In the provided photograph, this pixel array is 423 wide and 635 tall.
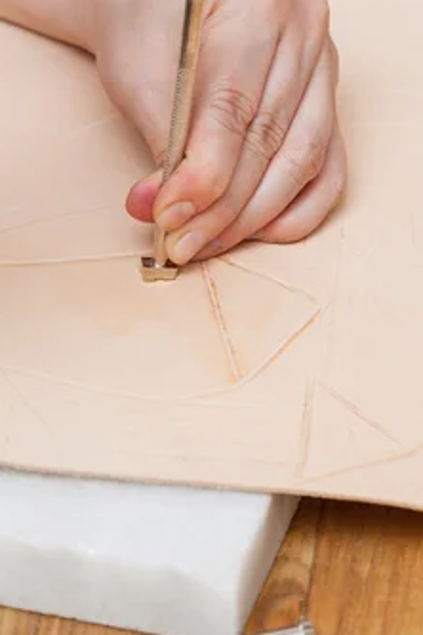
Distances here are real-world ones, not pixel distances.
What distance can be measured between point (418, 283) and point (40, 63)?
341 mm

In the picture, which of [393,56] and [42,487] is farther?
[393,56]

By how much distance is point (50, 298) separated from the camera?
96 centimetres

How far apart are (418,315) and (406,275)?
0.04m

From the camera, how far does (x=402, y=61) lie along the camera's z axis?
3.80 feet

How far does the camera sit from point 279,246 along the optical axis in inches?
39.9

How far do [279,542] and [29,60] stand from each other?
0.44 metres

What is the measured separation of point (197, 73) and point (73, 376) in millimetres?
217

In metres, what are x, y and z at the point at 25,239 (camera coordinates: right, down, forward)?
(-0.12, -0.05, 1.01)

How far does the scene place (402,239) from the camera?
3.31ft

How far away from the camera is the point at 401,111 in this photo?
1.11 m

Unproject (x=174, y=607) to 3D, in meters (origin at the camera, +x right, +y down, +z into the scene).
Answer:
(-0.02, 0.15, 0.84)

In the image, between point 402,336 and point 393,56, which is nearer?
point 402,336

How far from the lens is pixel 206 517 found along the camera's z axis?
0.86 metres

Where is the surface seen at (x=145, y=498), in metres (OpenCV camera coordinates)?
(-0.04, 0.10, 0.87)

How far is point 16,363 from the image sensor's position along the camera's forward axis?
92 centimetres

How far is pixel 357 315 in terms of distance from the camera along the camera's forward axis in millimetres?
953

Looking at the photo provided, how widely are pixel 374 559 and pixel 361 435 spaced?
7cm

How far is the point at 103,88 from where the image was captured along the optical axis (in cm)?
112

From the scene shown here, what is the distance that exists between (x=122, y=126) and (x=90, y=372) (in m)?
0.24

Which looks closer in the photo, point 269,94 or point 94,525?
point 94,525
